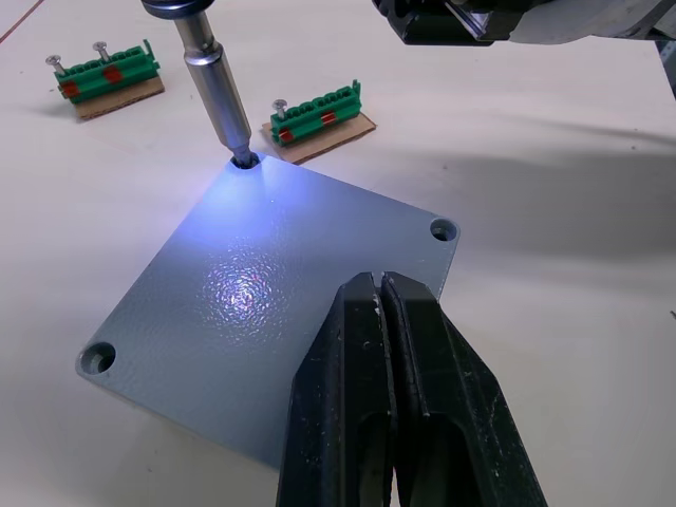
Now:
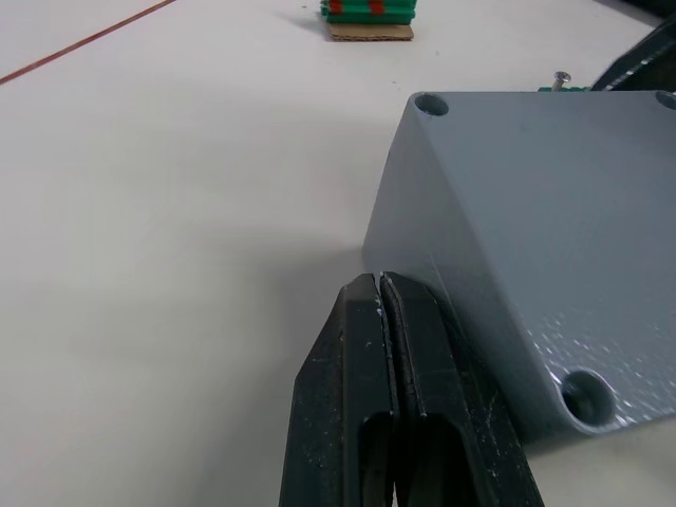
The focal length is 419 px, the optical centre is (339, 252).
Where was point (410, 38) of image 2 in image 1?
[162, 90]
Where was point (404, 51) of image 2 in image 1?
[157, 106]
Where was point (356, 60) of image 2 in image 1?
[111, 134]
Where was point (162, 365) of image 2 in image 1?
out of view
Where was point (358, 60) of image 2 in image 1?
[113, 134]
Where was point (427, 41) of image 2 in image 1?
[180, 86]
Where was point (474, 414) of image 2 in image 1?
on the gripper
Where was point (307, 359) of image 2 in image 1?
on the gripper
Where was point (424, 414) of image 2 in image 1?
on the gripper
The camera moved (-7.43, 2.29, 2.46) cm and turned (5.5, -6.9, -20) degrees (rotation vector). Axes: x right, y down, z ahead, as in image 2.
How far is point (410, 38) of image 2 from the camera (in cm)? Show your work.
Match in image 1: (162, 90)
Lens distortion: small
Corrected for the turn = (162, 90) rotated by (-5.5, 6.9, 20) degrees = (277, 100)
Parallax in x = 277 − 410 = -133 px
Pixels from centre = 277 − 339 = -62 px
Depth = (focal length × move right − pixels from centre × move ahead) / parallax = (419 × (-7.43) − (-62) × 2.46) / (-133) = (-3113.17 − (-152.52)) / (-133) = -2960.65 / (-133) = 22.3 cm
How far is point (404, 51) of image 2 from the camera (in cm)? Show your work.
Match in image 1: (157, 106)
Lens distortion: small
Corrected for the turn = (157, 106) rotated by (-5.5, 6.9, 20) degrees = (267, 112)
Parallax in x = 267 − 404 = -137 px
Pixels from centre = 267 − 339 = -72 px
Depth = (focal length × move right − pixels from centre × move ahead) / parallax = (419 × (-7.43) − (-72) × 2.46) / (-137) = (-3113.17 − (-177.12)) / (-137) = -2936.05 / (-137) = 21.4 cm
